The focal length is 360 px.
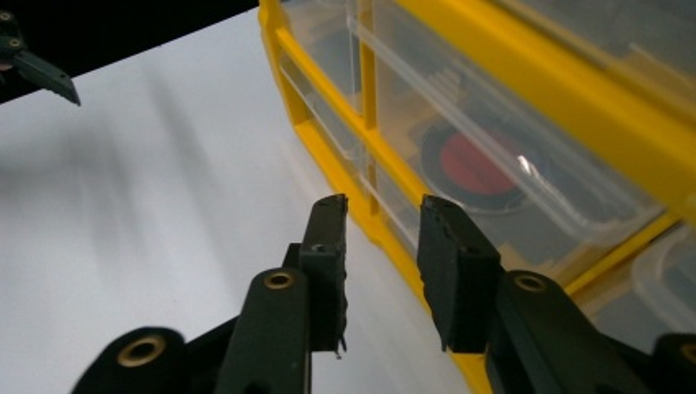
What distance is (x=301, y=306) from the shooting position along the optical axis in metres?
0.064

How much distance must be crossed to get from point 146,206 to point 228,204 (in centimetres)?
8.2

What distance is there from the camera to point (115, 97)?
422 mm

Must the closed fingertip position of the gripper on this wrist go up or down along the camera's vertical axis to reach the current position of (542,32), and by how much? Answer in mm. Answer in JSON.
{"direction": "up", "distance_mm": 44}

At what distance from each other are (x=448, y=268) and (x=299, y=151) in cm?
28.3

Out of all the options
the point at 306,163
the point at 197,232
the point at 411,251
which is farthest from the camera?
the point at 306,163

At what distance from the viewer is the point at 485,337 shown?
3.16 inches

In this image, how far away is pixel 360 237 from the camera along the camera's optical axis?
295 millimetres

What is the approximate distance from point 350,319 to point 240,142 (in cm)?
21.1

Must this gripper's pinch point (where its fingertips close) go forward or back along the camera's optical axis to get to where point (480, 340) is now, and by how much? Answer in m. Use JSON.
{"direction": "back", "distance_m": 0.031}

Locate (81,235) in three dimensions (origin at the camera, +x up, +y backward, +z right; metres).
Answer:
(-0.036, -0.325, -0.245)

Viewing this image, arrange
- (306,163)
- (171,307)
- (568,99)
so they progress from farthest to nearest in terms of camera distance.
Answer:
(306,163)
(171,307)
(568,99)

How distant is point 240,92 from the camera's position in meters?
0.405

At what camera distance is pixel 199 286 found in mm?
287

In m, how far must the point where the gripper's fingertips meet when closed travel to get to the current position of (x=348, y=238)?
0.185

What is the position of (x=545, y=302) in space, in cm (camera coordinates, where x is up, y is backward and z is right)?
(-2.0, -6.6, 3.7)

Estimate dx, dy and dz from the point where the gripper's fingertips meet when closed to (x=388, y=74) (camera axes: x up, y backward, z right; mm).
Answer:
(62, -50, 10)

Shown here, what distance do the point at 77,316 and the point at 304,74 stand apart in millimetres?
263

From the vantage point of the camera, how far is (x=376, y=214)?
27.2cm

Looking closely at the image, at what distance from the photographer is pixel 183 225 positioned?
1.049ft

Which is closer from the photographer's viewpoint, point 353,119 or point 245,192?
point 353,119

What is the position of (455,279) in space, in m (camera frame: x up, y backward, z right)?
(-0.018, -0.078, 0.024)

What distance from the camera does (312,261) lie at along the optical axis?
2.98 inches

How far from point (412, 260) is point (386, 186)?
7.0 cm

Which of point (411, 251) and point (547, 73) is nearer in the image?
point (547, 73)

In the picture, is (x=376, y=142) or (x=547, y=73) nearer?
(x=547, y=73)

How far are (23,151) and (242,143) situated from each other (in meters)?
0.250
